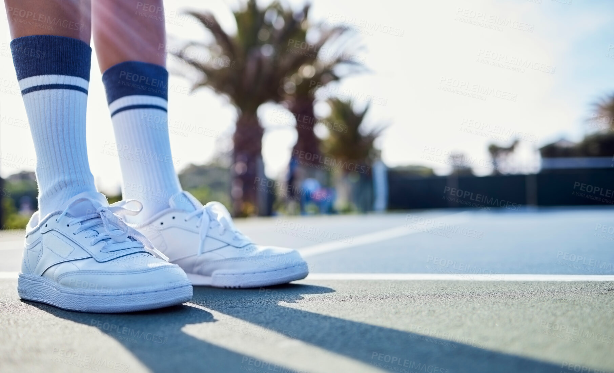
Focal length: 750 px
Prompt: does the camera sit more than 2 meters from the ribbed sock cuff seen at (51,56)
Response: No.

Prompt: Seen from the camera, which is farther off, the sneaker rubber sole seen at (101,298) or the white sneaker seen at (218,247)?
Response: The white sneaker.

